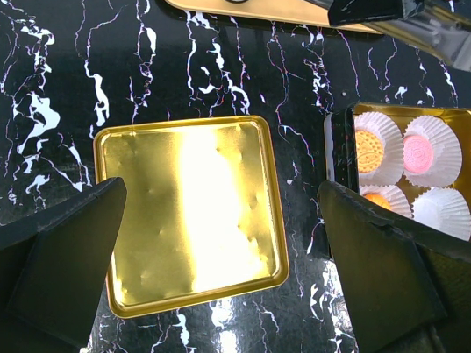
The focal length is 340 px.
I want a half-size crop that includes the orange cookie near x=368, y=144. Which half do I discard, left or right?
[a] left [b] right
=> a
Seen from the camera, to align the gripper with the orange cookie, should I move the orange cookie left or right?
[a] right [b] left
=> b
